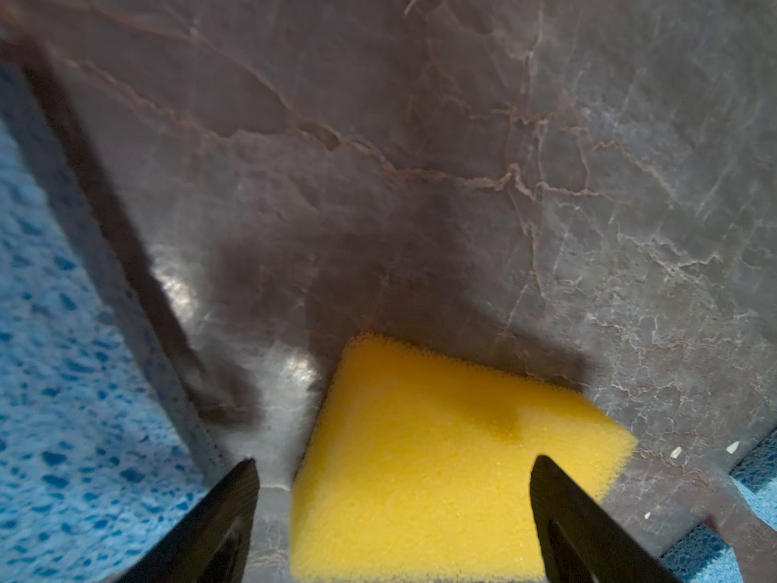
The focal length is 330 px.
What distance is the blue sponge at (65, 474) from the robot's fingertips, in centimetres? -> roughly 8.4cm
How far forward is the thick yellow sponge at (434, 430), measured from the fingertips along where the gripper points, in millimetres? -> roughly 5mm
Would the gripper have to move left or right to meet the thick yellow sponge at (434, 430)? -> right
